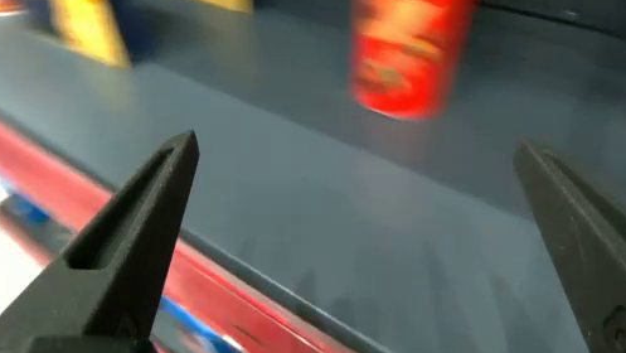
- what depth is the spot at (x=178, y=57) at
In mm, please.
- 416 mm
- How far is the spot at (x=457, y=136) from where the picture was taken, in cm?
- 32.2 cm
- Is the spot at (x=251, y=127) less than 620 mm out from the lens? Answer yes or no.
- Yes
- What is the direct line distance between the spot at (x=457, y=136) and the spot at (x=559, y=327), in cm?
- 15.4 cm
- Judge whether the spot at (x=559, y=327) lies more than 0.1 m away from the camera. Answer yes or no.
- Yes
